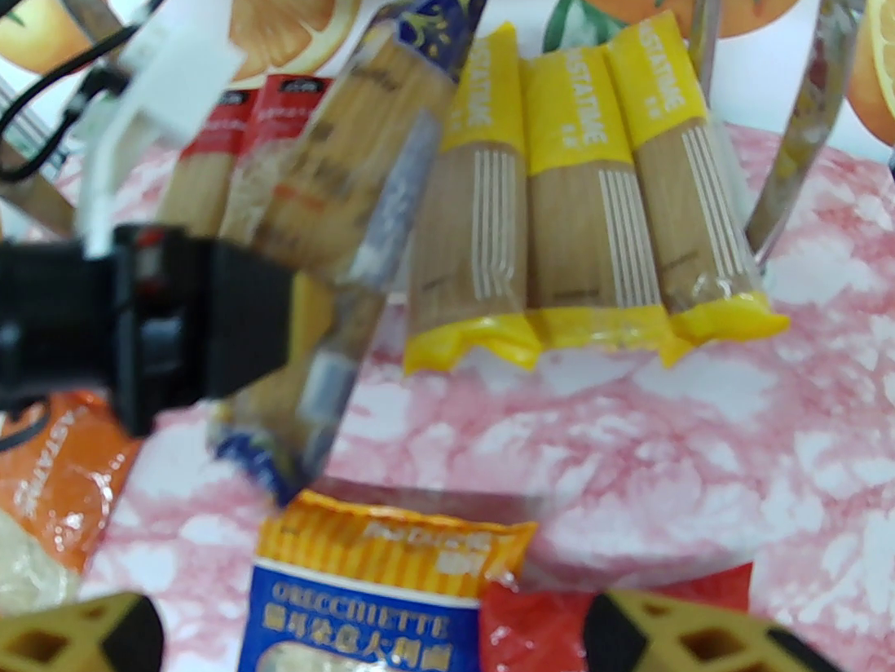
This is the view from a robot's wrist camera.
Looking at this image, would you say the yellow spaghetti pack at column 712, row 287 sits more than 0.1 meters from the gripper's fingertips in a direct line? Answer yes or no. Yes.
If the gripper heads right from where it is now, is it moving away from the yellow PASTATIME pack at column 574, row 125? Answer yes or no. No.
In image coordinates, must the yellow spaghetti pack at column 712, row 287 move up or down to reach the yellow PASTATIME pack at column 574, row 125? Up.
